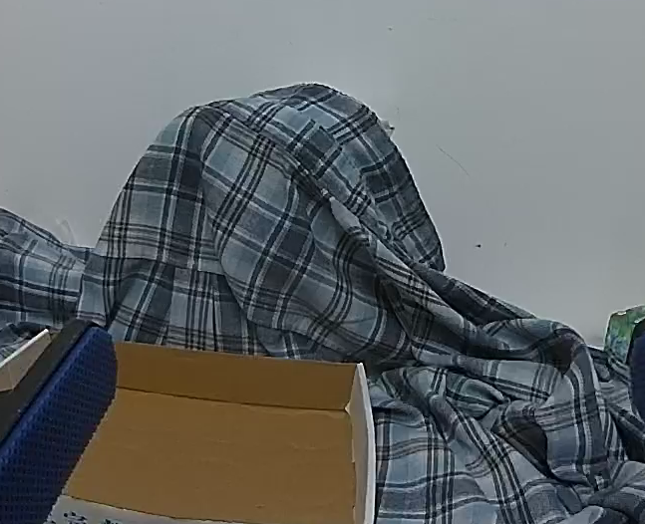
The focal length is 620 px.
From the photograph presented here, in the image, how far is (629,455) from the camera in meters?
0.341

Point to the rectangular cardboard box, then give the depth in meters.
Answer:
(230,439), 0.391 meters

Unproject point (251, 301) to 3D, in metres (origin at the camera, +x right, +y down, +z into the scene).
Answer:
(-0.052, 0.030, 0.450)

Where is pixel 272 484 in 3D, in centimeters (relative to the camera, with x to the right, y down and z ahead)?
(-3.1, 13.3, 34.7)

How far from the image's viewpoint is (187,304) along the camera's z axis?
0.467m

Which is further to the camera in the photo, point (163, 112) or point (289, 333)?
point (163, 112)

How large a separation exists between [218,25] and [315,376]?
1.165ft

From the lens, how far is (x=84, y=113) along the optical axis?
61.1 cm

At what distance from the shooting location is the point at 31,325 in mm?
463

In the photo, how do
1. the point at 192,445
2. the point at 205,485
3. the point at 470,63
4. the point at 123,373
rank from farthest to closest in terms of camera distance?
1. the point at 470,63
2. the point at 123,373
3. the point at 192,445
4. the point at 205,485

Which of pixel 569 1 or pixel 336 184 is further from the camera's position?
pixel 569 1

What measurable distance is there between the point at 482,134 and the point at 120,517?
45.2 cm

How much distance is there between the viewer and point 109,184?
62.4 centimetres

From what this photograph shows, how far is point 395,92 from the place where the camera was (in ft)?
1.826

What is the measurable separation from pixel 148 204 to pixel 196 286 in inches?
2.85

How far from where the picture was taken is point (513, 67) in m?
0.533

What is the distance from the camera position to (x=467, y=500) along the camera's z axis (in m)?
0.315

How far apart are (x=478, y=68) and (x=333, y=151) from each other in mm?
196
